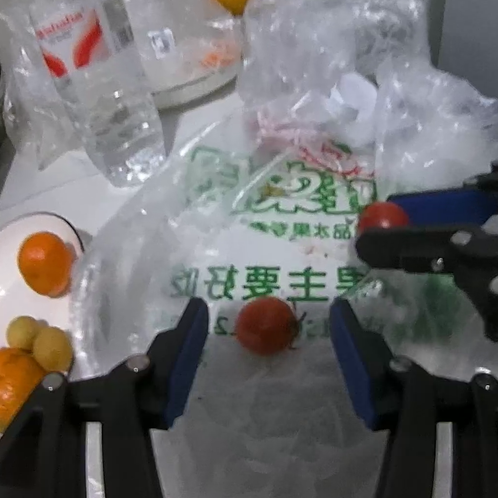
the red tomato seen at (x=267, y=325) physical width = 0.03 m.
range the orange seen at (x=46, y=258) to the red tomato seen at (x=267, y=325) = 0.13 m.
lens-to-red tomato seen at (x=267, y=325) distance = 0.13 m.
